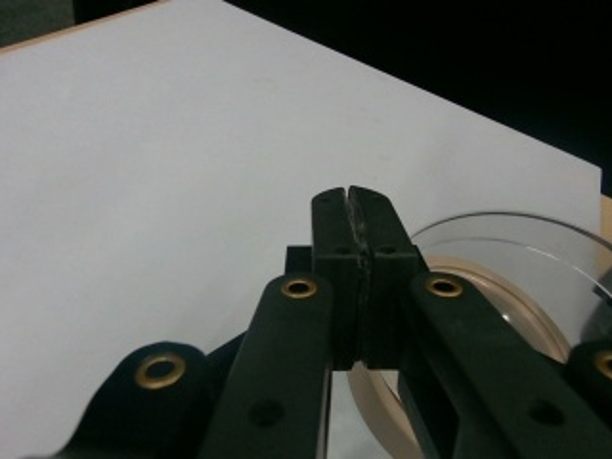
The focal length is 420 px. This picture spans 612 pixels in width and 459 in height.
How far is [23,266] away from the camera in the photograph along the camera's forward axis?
22.1 centimetres

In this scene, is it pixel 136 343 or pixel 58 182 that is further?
pixel 58 182

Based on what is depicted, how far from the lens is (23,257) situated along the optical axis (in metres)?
0.225

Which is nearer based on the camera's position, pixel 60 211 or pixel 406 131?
pixel 60 211

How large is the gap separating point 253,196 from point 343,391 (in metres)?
0.147

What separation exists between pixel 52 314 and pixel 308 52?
0.385 metres

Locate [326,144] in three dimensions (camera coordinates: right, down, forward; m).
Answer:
(0.018, -0.073, 0.357)

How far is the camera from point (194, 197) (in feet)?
0.922

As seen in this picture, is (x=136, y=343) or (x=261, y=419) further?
(x=136, y=343)

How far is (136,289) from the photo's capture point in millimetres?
226

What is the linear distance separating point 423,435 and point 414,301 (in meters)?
0.023

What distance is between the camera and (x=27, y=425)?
0.174 m

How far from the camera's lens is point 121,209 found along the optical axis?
0.261 m

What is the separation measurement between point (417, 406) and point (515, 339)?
0.022 m

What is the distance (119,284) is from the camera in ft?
0.742

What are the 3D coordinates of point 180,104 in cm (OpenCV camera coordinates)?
(-10.4, -10.5, 35.0)

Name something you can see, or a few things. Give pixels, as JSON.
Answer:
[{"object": "lid", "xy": [532, 266]}]

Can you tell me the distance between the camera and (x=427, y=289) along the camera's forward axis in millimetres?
75
